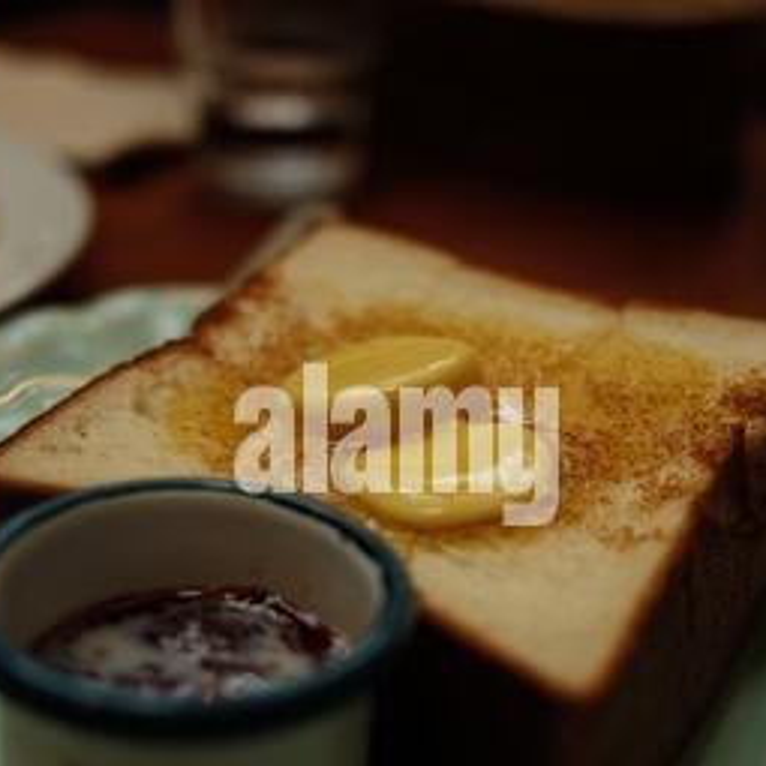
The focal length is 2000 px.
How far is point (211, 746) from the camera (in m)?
0.27
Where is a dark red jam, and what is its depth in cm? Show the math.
Position in the image: (193, 644)
Edge pixels: (34, 647), (346, 641)
Size in the image = sqrt((346 - 34)^2 + (647 - 641)^2) = 312 px
True size: about 4.5 cm
Depth = focal length * true size / size in the image = 2000 * 4.5 / 312 = 28.8 cm
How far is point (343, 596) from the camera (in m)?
0.29
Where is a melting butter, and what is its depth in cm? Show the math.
Position in the image: (446, 473)
Edge pixels: (349, 488), (545, 455)
Size in the image = sqrt((545 - 349)^2 + (488 - 455)^2) = 199 px
True size: about 3.2 cm
Depth = focal length * true size / size in the image = 2000 * 3.2 / 199 = 32.2 cm
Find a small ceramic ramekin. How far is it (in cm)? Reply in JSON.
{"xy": [178, 752], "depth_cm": 26.8}
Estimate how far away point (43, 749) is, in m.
0.27
